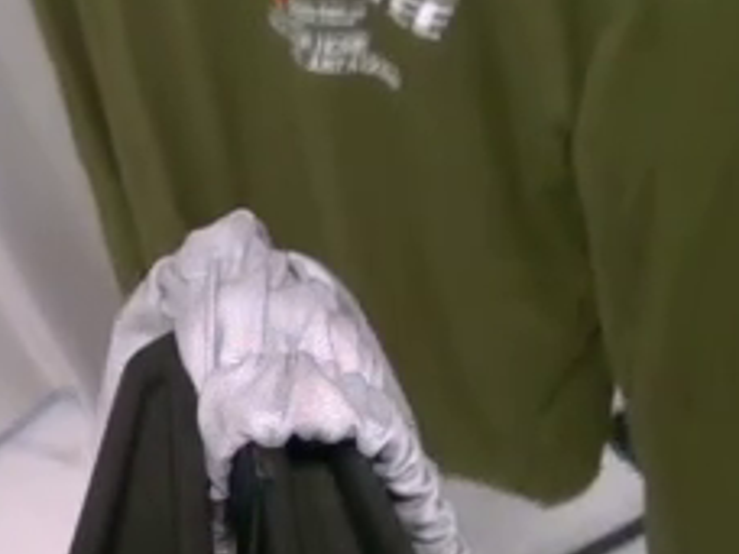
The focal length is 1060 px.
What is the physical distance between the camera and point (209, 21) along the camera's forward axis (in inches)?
22.33

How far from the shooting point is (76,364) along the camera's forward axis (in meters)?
1.34

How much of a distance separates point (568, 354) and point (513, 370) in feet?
0.11

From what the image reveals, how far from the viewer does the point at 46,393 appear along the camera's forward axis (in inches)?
55.81

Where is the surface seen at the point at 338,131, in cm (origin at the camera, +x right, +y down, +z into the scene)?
(-1.8, -7.8, 59.1)

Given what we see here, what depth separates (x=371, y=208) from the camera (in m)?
0.62

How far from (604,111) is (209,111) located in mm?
223

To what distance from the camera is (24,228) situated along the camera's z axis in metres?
1.22

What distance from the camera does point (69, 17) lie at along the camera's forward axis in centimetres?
58.6

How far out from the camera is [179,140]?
2.063 feet

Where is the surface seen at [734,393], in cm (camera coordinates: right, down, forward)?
(17.0, 5.8, 55.4)

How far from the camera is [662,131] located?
1.601 ft

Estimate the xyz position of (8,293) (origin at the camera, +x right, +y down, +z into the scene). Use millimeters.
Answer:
(-446, 16, 1270)

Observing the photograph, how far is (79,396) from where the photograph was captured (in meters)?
1.38

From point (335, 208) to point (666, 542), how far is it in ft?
0.90

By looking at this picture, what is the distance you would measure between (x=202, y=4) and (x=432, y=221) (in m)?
0.17

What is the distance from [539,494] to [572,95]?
0.30 metres
